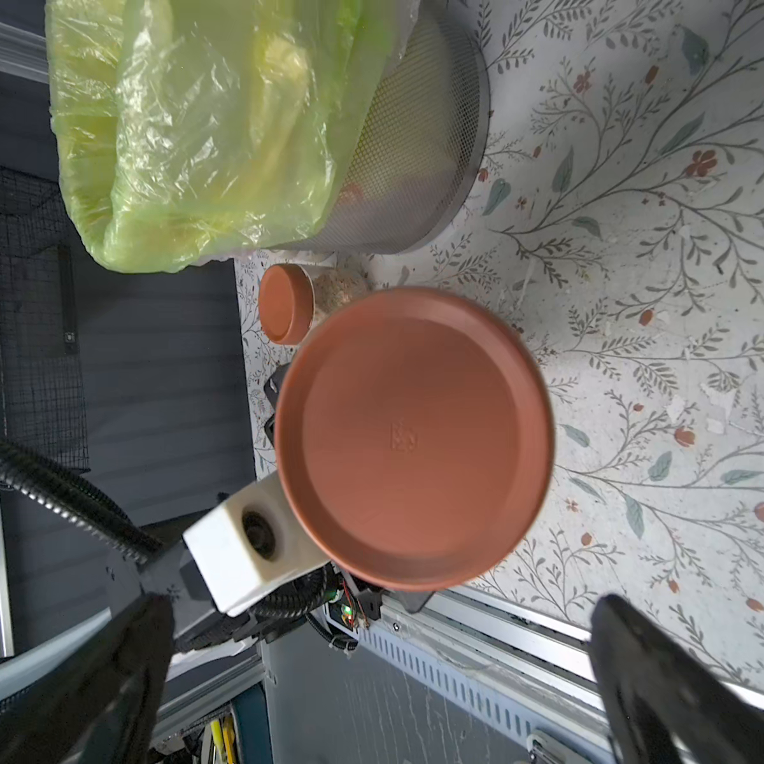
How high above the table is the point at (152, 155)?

Measured up from the table, the point at (152, 155) is at 28.0 cm.

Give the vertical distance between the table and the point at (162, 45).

Relative to the table, the height of the point at (162, 45) is 28.1 cm.

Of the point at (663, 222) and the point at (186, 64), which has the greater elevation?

Of the point at (663, 222) and the point at (186, 64), the point at (186, 64) is higher.

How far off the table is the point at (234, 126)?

The point at (234, 126) is 24.8 cm above the table.

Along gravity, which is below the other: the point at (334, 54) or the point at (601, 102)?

The one that's lower is the point at (601, 102).

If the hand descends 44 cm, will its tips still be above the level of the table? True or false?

false

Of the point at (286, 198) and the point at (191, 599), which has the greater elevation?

The one that's higher is the point at (191, 599).

